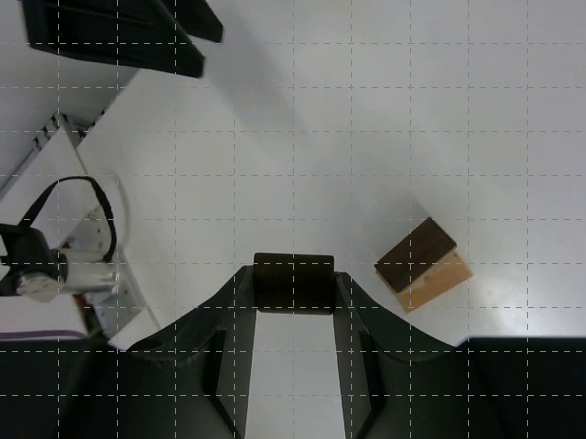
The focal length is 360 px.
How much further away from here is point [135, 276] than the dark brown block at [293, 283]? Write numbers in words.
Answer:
Forty-two centimetres.
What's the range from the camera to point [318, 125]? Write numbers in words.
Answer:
Forty-four centimetres.
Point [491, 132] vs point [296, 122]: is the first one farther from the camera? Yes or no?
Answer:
No.
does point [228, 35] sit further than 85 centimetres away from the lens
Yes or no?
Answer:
No.
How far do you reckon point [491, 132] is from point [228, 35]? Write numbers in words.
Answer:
Thirty-eight centimetres.
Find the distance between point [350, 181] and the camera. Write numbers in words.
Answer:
Forty-two centimetres.
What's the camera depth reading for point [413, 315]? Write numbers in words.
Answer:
Thirty-seven centimetres.
